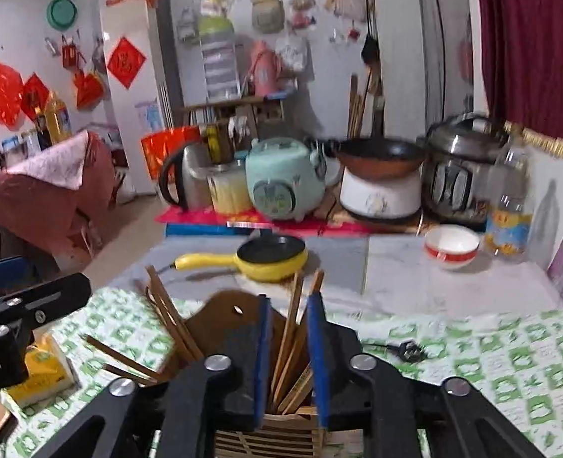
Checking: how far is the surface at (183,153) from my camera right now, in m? Close to 0.971 m.
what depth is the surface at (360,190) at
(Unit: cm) Close to 75.5 cm.
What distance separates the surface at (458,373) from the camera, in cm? The camera is 32.9 cm from the surface at (458,373).
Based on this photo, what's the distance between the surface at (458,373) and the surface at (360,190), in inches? It comes to 20.3 in.
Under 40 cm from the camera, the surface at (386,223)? No
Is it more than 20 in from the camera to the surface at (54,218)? Yes
